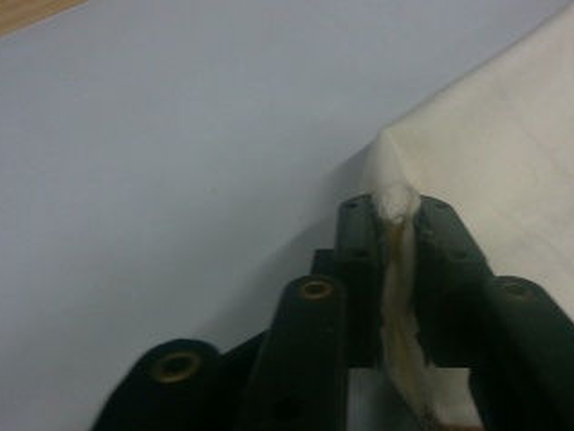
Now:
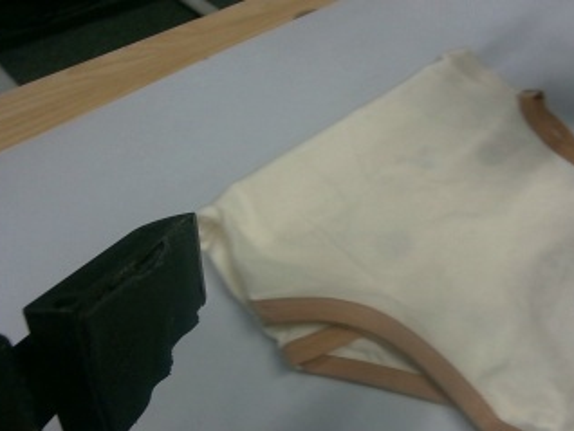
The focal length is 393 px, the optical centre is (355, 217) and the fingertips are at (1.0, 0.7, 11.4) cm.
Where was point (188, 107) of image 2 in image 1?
out of view
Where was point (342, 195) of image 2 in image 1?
[565, 172]
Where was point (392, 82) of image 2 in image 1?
out of view
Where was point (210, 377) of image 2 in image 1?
out of view
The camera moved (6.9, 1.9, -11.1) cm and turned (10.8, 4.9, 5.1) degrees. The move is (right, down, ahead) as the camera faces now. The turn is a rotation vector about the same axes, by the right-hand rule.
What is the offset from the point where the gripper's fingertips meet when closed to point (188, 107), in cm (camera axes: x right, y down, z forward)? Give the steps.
In image 1: out of view, so can't triangulate
Estimated depth ≈ 29.6 cm
Right of the camera = (x - centre x) * depth / focal length = (188 - 355) * 29.6 / 393 = -12.6 cm
Down from the camera = (y - centre y) * depth / focal length = (107 - 217) * 29.6 / 393 = -8.3 cm
Offset = (right, down, depth) - fingertips = (-12.6, -8.3, 29.6) - (1.0, 0.7, 11.4) = (-13.6, -9.0, 18.2) cm
Between the fingers? no
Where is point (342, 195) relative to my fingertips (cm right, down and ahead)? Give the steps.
In image 1: (565, 172)
Lens distortion: small
Without the rotation = (565, 172) rotated by (-10.8, -4.9, -5.1) degrees = (521, 230)
Shift in x = 521 - 342 = 179 px
Pixels from centre = 521 - 355 = 166 px
Depth = (focal length * move right - pixels from centre * move ahead) / shift = (393 * 6.9 - 166 * (-11.1)) / 179 = (2711.7 - (-1842.6)) / 179 = 4554.3 / 179 = 25.4 cm
Right of the camera = (x - centre x) * depth / focal length = (342 - 355) * 25.4 / 393 = -0.8 cm
Down from the camera = (y - centre y) * depth / focal length = (195 - 217) * 25.4 / 393 = -1.4 cm
Offset = (right, down, depth) - fingertips = (-0.8, -1.4, 25.4) - (1.0, 0.7, 11.4) = (-1.8, -2.1, 14.0) cm
Between the fingers? no
